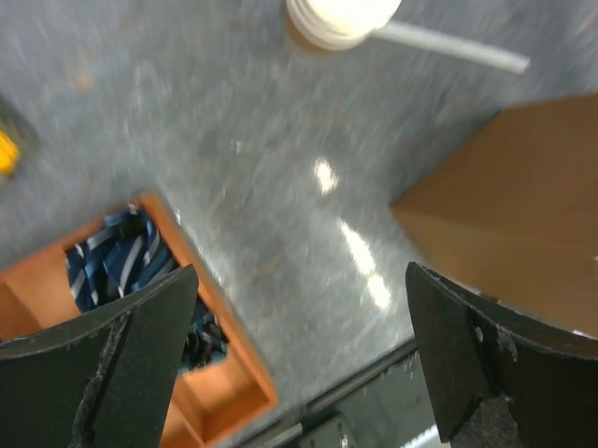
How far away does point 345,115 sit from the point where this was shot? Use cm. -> 42.3 cm
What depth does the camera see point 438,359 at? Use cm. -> 11.3 cm
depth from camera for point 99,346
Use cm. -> 8.0 cm
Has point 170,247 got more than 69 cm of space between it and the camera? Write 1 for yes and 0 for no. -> 0
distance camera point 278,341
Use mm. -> 441 mm
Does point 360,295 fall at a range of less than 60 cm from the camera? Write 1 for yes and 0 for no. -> 1
